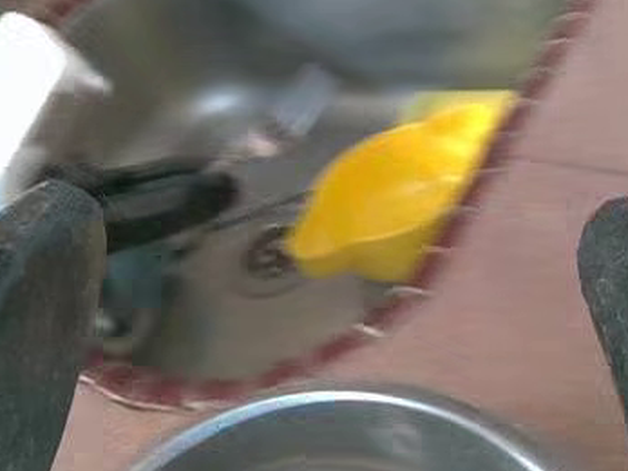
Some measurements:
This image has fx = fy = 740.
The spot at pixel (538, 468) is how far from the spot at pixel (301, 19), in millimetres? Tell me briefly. Straight-line distance, the spot at pixel (301, 19) to the spot at pixel (538, 468): 438 millimetres.
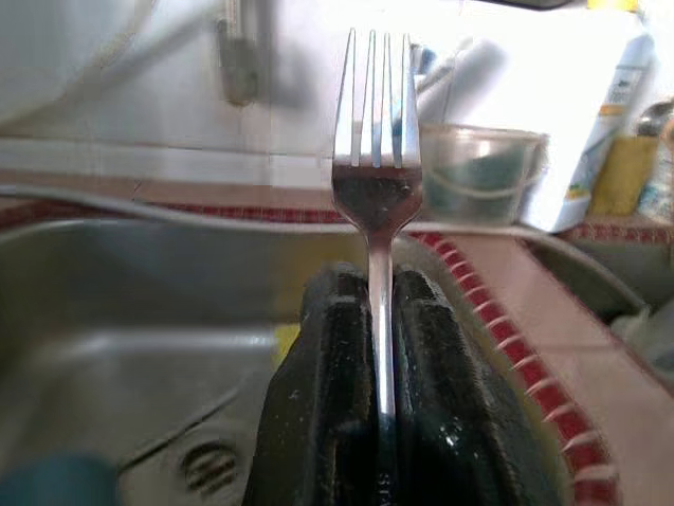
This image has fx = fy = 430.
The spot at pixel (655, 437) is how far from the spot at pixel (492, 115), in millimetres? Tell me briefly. Straight-line distance, the spot at pixel (492, 115) to the spot at pixel (655, 437): 367 millimetres.
